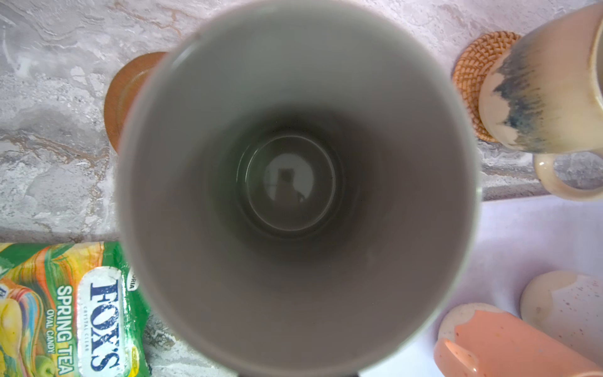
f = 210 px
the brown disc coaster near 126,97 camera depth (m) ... 0.19
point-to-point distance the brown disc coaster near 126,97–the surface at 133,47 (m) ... 0.05
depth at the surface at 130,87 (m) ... 0.19
